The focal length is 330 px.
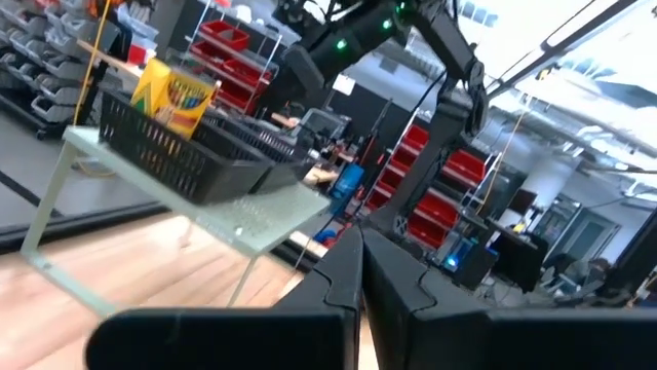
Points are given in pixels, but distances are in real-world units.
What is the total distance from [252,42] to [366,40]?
4540mm

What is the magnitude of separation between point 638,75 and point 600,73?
31.7 cm

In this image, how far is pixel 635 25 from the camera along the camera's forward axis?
2556 millimetres

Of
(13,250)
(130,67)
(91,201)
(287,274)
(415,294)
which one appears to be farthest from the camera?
(130,67)

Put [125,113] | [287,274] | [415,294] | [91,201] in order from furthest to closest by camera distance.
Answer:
[91,201], [287,274], [125,113], [415,294]

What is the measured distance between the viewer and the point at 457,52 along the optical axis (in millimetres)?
496

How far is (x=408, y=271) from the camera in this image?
0.073m

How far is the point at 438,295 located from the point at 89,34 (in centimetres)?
285.7

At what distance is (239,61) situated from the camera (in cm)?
448.2

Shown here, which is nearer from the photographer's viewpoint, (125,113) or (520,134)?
(125,113)

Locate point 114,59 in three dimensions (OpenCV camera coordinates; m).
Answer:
(-1.390, -0.825, 2.109)

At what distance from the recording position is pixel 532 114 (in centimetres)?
397.9

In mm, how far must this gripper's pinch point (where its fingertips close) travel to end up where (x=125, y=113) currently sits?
291

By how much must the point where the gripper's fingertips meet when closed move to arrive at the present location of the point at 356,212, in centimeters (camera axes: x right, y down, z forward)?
(28.6, 26.3, 376.9)

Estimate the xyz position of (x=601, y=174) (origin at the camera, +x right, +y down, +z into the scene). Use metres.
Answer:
(3.209, -0.164, 3.910)

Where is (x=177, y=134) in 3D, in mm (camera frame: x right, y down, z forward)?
(-135, -47, 290)

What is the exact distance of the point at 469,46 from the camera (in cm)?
50.3

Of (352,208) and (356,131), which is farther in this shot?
(356,131)

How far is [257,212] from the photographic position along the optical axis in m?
0.372

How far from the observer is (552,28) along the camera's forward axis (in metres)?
2.808

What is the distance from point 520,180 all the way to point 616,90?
1.282 meters

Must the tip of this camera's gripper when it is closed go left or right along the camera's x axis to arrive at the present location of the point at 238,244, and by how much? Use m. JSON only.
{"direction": "left", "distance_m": 0.092}

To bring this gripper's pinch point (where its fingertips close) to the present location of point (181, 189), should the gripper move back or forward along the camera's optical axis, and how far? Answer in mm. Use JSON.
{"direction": "forward", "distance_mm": 195}

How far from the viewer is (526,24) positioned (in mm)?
2917

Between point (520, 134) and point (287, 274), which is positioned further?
point (520, 134)

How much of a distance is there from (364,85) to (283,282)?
4.010 m

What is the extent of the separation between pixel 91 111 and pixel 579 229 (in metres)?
5.044
